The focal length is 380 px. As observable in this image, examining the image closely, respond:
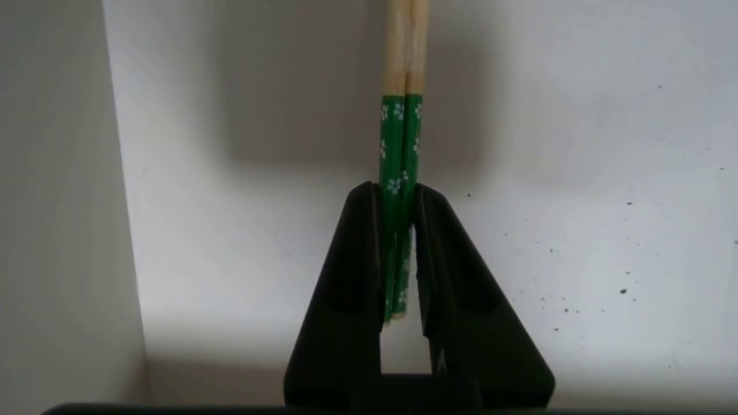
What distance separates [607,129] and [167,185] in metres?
0.172

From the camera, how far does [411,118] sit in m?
0.118

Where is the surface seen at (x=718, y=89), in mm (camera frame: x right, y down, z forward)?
(132, -44, 141)

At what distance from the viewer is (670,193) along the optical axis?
0.153 metres

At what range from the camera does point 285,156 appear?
146 millimetres

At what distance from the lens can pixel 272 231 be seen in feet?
0.511

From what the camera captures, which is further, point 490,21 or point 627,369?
point 627,369

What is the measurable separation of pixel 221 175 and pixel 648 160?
16.9 centimetres

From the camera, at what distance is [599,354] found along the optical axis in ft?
0.578

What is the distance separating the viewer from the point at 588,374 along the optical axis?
0.180 meters

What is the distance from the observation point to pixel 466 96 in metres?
0.139

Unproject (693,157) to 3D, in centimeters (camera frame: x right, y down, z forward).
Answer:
(13.0, -1.9, 14.9)

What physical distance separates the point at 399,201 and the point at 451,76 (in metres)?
0.051

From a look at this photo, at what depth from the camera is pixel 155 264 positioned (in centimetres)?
15.8

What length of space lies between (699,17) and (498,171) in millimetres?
87

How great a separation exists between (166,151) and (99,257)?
46 millimetres

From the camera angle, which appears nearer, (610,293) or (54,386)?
(54,386)

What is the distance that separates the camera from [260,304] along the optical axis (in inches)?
6.56

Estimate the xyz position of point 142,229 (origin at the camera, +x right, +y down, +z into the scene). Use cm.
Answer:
(-9.1, 1.0, 15.2)

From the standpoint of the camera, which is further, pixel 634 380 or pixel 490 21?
pixel 634 380

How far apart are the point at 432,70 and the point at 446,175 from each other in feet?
0.130
